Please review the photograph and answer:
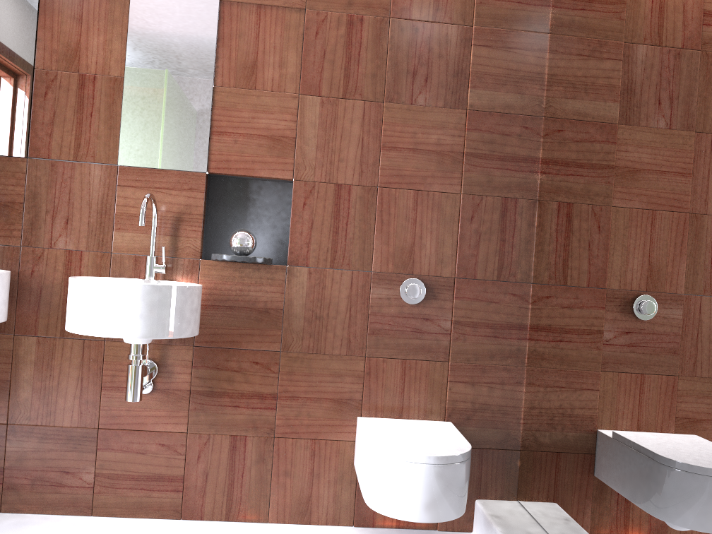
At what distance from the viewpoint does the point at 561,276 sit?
2.11 m

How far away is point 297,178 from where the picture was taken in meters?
2.32

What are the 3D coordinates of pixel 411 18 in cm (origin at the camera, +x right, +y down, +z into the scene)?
(21, -93, 235)

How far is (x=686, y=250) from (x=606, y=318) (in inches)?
15.8

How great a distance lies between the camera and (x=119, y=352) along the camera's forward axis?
227 cm

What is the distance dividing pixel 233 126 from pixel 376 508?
141 centimetres

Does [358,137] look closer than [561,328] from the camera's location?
No

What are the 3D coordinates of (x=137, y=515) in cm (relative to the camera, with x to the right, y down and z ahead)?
(-79, 90, 227)

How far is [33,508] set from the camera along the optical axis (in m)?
2.24

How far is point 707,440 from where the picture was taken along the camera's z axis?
131cm

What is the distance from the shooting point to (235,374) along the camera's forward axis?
2.30m

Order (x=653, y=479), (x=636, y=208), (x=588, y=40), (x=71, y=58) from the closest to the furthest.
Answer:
(x=653, y=479) → (x=636, y=208) → (x=588, y=40) → (x=71, y=58)

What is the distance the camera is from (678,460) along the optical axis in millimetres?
1399

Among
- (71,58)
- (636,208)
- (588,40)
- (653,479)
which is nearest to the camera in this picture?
(653,479)

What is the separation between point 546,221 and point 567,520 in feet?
3.32

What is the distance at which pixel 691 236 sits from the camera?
1.41m

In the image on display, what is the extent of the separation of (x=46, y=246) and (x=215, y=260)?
0.59m

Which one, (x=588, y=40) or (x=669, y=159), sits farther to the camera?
(x=588, y=40)

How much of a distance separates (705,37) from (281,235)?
5.03ft

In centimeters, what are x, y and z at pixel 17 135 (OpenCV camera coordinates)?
(-121, -47, 223)

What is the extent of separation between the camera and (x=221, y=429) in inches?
90.4

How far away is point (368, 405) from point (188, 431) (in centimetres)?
67

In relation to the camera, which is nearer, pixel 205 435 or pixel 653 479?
pixel 653 479
